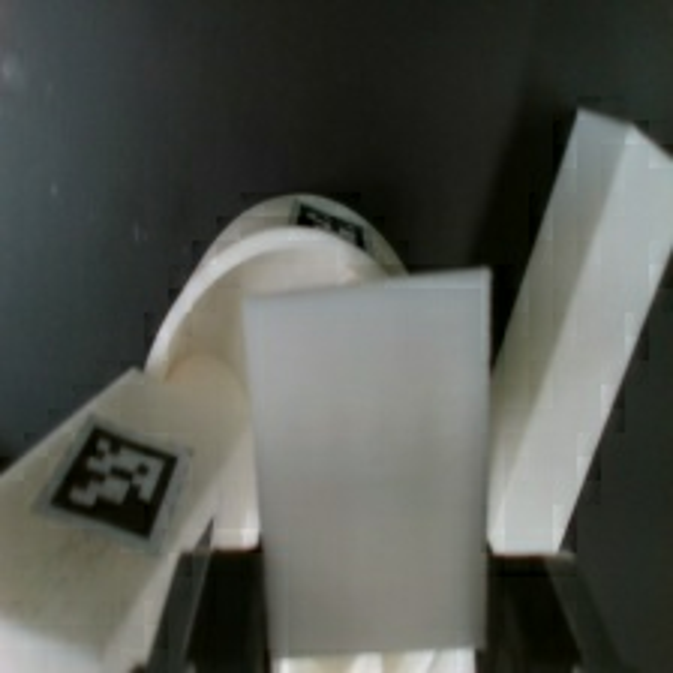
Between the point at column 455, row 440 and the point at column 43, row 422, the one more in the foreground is the point at column 455, row 440.
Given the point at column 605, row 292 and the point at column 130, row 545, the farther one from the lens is the point at column 605, row 292.
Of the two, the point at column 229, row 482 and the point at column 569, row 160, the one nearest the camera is the point at column 229, row 482.
